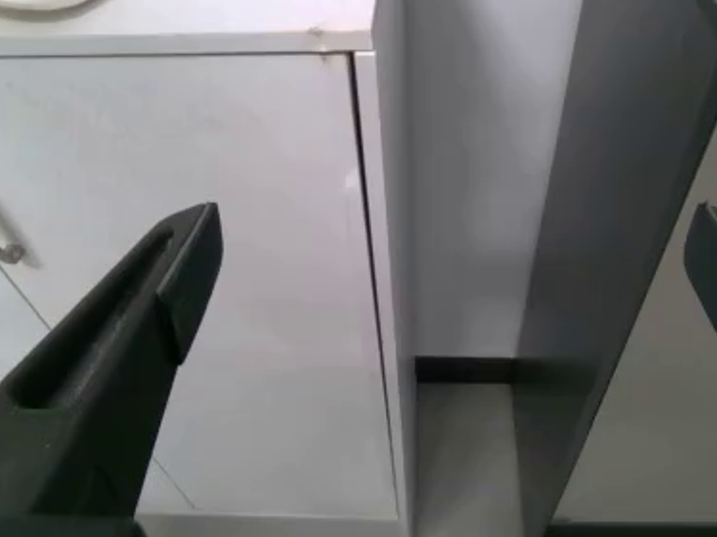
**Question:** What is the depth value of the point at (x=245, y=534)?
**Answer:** Somewhere near 90.9 centimeters.

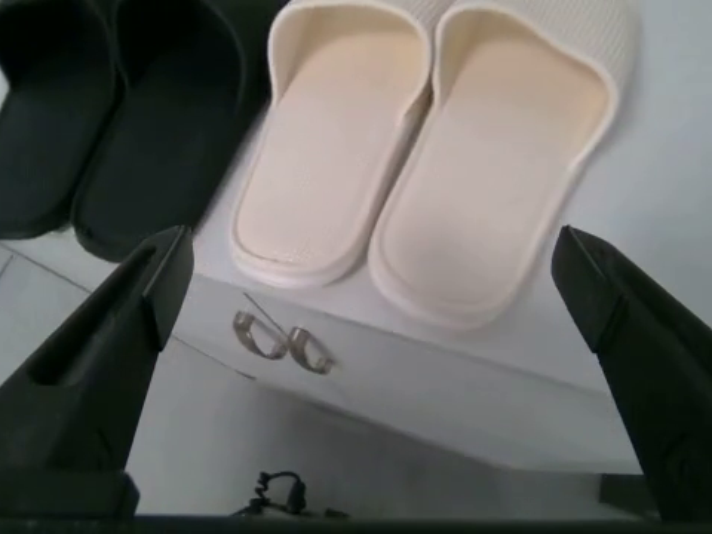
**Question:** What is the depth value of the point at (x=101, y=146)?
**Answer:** Somewhere near 34.7 centimeters.

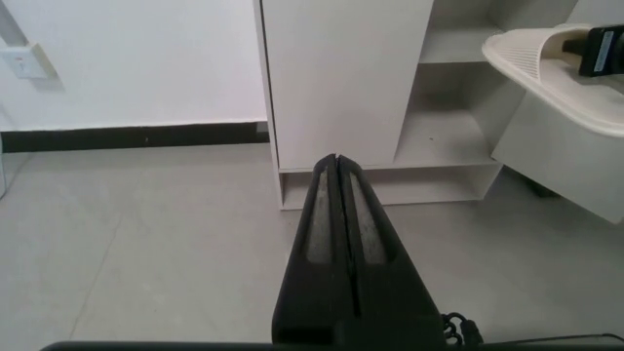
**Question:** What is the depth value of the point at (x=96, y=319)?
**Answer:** Somewhere near 59.7 centimeters.

